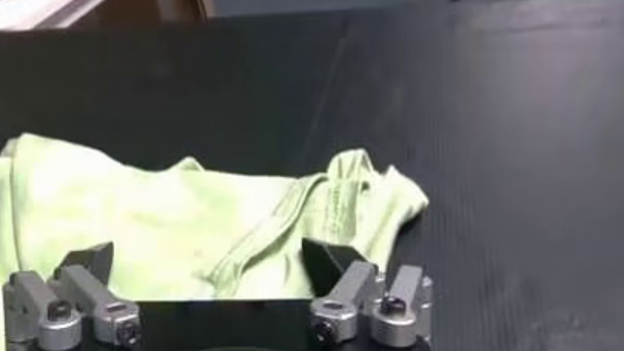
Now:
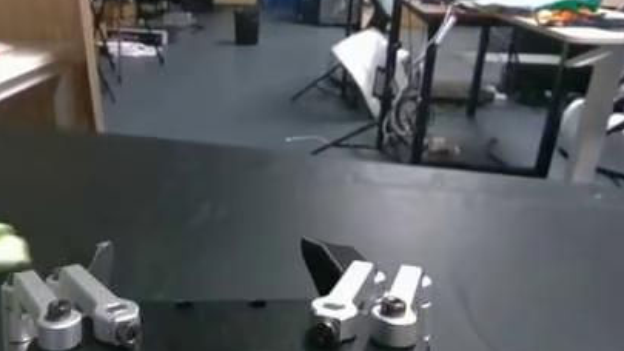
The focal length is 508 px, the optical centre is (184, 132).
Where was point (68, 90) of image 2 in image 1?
out of view
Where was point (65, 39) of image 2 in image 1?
out of view
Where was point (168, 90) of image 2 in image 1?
out of view
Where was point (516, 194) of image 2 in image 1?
out of view
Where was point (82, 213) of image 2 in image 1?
[232, 123]
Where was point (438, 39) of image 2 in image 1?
out of view
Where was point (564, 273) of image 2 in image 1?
out of view
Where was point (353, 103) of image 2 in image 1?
out of view
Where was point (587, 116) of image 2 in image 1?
out of view
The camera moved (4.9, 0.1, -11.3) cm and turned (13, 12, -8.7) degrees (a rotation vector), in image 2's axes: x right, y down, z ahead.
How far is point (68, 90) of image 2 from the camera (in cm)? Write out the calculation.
Same point in image 1: out of view, so can't triangulate
Depth ≈ 135.5 cm
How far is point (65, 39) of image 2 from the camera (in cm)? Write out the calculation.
Same point in image 1: out of view, so can't triangulate
Depth ≈ 159.8 cm
